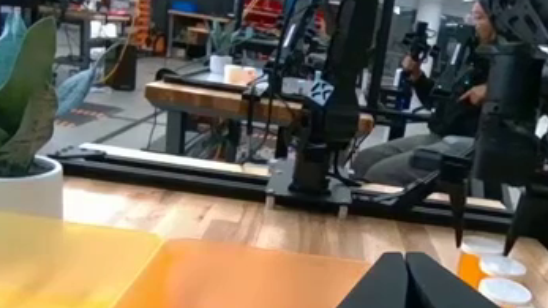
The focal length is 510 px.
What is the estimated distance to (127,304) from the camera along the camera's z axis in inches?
14.79

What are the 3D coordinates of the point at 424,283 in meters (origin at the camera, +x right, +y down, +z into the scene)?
(0.026, 0.022, 0.084)

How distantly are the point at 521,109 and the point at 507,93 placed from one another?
0.072ft

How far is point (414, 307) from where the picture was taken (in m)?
0.08

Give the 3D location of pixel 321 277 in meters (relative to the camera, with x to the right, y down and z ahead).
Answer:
(0.044, 0.112, 0.460)

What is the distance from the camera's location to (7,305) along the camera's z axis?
0.47m

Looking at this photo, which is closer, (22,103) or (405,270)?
(405,270)

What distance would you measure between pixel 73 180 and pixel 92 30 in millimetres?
4751

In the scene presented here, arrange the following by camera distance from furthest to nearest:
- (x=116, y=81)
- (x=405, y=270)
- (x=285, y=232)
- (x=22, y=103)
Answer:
(x=116, y=81), (x=285, y=232), (x=22, y=103), (x=405, y=270)

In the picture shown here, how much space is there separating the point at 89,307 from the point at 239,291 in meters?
0.13

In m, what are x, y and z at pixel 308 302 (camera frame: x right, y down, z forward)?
(0.032, 0.136, 0.465)

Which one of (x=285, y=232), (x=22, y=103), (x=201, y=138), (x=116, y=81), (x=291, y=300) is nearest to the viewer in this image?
(x=291, y=300)

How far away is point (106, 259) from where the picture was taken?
0.48m

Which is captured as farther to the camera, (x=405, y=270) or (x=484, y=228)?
(x=484, y=228)

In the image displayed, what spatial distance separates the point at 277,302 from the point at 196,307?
72 mm

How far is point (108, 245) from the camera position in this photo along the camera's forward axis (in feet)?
1.58

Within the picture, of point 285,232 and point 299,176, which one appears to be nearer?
point 285,232

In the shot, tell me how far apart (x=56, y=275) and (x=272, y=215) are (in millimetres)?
323

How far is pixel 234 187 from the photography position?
2.665 ft

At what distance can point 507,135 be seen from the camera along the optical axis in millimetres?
495

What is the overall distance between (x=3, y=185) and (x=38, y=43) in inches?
5.94

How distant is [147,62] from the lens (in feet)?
17.23

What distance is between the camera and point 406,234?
72.8 centimetres
